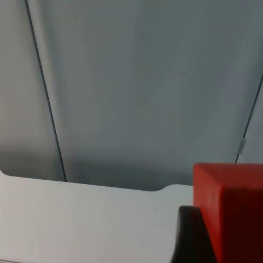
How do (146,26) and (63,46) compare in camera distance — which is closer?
(146,26)

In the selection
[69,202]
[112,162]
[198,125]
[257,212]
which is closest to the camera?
[257,212]

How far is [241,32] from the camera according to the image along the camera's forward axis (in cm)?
51.9

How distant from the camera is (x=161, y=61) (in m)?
0.579

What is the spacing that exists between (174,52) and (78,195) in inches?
14.58

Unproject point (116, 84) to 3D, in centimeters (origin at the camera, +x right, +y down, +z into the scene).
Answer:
(-2.8, -8.9, 62.8)

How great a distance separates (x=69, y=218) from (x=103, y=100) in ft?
0.827

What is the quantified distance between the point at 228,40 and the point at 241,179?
0.483 meters

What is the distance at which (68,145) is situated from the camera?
768 mm

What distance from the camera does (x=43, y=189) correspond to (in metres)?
0.743

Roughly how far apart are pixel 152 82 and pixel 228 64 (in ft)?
0.443

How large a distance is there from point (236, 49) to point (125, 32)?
0.182m

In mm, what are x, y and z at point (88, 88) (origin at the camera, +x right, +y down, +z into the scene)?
(-84, -82, 649)

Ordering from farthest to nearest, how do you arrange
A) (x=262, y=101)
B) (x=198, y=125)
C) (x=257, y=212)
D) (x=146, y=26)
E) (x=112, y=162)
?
(x=112, y=162) > (x=198, y=125) > (x=262, y=101) > (x=146, y=26) > (x=257, y=212)

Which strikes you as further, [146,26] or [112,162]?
[112,162]

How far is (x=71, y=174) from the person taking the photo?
83.7 centimetres

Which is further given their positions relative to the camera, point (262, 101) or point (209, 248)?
point (262, 101)

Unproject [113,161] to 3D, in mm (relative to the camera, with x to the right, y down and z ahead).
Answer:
(-43, 70, 775)

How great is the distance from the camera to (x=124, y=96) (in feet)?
2.111

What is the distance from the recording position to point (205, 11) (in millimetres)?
509

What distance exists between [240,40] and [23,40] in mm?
369

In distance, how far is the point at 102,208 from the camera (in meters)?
0.702

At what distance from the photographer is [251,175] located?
0.099 metres
